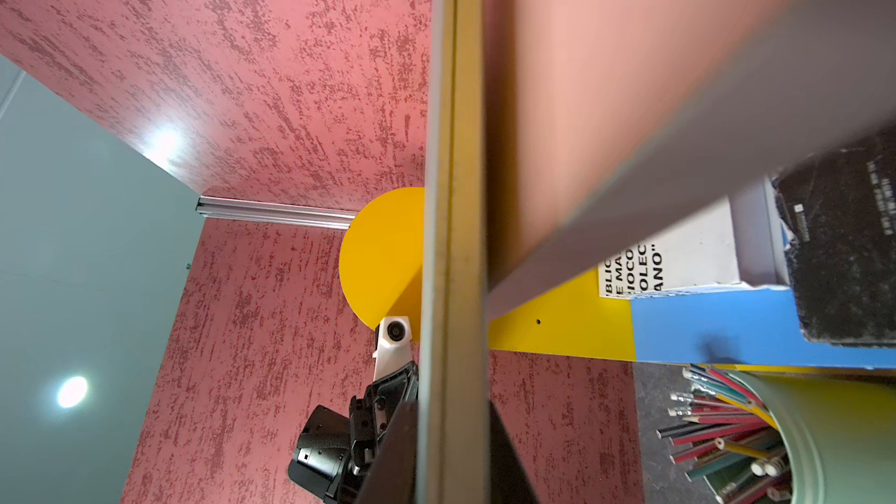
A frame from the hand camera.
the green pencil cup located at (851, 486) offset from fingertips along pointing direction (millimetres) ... 85
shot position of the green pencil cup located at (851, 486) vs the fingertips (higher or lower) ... lower
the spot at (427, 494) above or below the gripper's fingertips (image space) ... below
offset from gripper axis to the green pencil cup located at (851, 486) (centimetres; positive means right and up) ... (28.6, -18.2)
